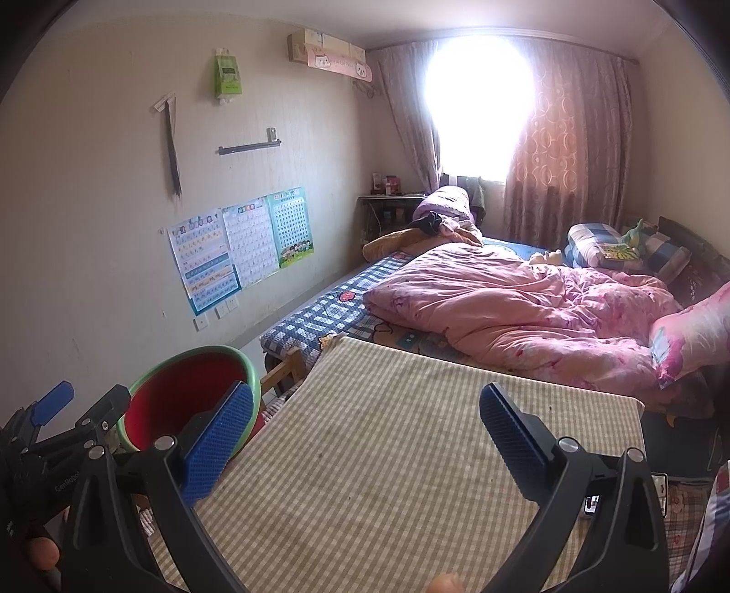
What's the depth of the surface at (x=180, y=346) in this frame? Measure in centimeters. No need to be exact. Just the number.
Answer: 148
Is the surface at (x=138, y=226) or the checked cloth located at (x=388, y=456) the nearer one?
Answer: checked cloth located at (x=388, y=456)
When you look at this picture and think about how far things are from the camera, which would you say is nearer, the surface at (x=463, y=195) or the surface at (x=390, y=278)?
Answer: surface at (x=390, y=278)
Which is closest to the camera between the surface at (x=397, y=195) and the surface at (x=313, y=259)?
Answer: surface at (x=313, y=259)
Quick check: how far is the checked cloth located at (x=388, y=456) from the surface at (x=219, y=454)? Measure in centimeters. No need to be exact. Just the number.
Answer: 27
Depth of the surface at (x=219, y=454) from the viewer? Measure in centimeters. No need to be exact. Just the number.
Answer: 8
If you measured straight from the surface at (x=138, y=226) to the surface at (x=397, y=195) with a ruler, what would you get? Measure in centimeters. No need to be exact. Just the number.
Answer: 242
